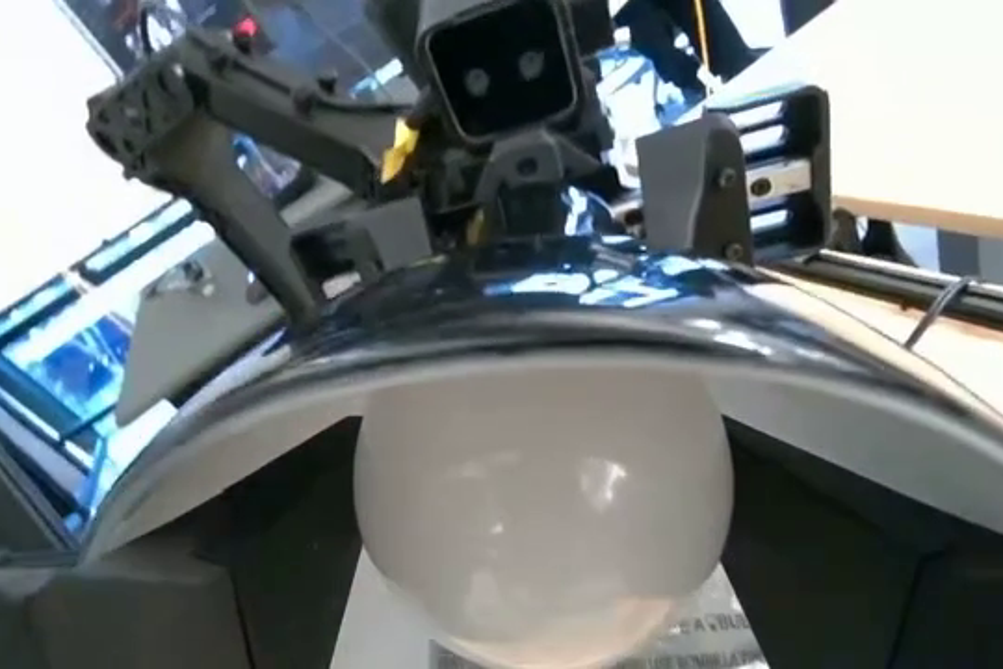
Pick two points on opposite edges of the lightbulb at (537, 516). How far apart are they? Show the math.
True span ≈ 5.3 cm
Opposite edges: (359, 516), (729, 516)
Span in pixels = 729 - 359 = 370 px
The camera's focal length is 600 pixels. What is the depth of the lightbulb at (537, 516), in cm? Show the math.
Depth = focal length × true span / span in pixels = 600 × 5.3 / 370 = 8.6 cm
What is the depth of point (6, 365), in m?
2.755
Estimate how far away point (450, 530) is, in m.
0.083
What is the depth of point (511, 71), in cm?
17.7
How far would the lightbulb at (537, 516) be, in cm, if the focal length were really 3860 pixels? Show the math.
Depth = focal length × true span / span in pixels = 3860 × 5.3 / 370 = 55.3 cm
